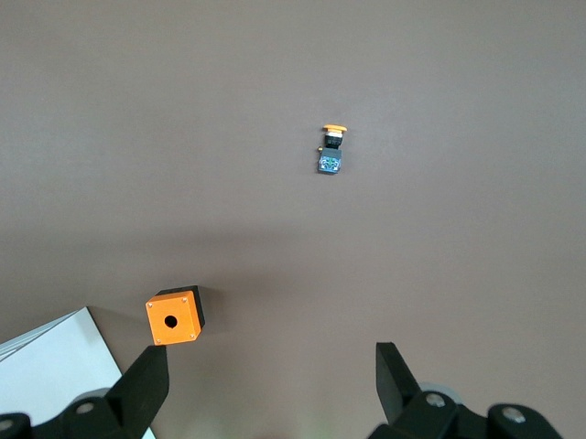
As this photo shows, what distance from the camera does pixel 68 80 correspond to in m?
0.60

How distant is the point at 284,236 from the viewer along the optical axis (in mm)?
628

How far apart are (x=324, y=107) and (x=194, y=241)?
12.82 inches

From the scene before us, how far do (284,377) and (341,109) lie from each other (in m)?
0.50

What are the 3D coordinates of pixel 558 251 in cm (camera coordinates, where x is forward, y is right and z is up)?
(62.7, 46.9, -5.4)

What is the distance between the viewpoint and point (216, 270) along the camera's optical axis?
2.092 ft

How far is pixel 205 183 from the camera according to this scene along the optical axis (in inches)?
24.30

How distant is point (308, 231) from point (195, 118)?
27.5 centimetres

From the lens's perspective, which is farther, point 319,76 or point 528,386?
point 528,386

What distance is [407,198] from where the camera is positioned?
0.62 m

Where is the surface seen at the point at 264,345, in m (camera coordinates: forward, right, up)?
(0.656, -0.058, -0.231)

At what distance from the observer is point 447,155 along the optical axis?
0.61 m

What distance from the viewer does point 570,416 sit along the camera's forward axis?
0.67m

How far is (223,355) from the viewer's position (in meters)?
0.66

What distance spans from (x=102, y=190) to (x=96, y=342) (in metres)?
0.27

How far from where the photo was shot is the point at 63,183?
61.9cm

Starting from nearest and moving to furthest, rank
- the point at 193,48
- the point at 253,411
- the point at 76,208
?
the point at 193,48 → the point at 76,208 → the point at 253,411

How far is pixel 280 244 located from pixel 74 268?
14.88 inches

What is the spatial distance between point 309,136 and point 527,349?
56.2 centimetres

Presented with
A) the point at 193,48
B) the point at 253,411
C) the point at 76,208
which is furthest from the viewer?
the point at 253,411

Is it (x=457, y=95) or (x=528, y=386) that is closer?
(x=457, y=95)

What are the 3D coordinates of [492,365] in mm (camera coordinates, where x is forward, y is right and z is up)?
(657, 369, -271)

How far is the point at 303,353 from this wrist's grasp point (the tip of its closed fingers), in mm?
529

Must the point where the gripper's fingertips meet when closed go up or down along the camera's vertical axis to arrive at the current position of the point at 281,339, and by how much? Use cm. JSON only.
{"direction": "down", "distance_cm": 16.0}

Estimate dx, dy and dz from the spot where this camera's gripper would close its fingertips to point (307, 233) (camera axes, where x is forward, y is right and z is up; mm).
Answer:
(463, 32, 37)

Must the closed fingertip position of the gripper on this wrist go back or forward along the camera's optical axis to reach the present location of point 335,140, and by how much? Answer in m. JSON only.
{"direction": "forward", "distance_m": 0.419}
